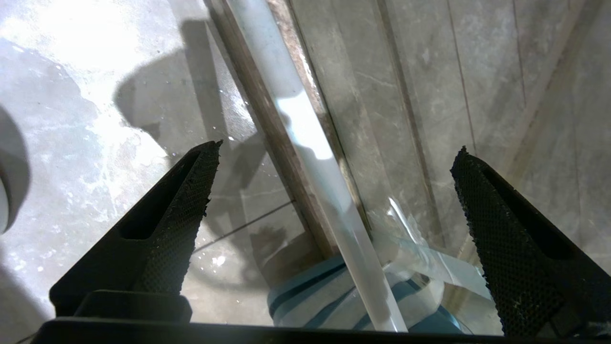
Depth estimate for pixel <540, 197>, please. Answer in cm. 38.1
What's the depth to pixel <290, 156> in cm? 28.0
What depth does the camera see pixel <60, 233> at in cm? 23.6
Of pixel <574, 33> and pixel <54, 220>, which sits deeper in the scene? pixel <574, 33>
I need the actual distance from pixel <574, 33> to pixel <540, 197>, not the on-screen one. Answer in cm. 19.0
